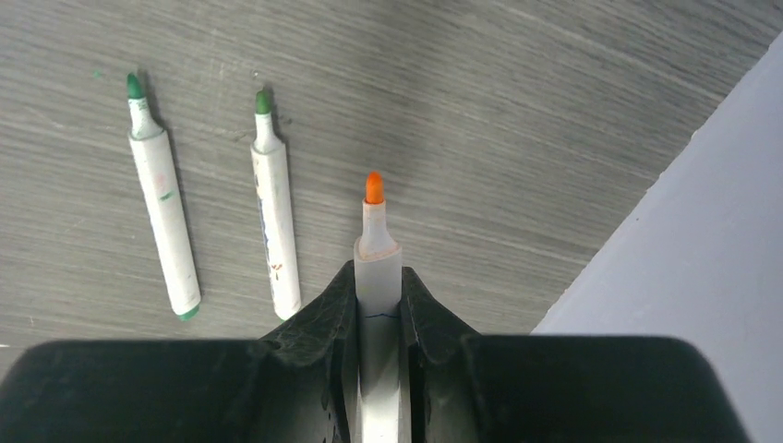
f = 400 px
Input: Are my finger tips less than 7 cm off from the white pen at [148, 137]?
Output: no
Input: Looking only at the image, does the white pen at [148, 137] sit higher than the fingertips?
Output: yes
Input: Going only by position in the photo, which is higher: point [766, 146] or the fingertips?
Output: point [766, 146]
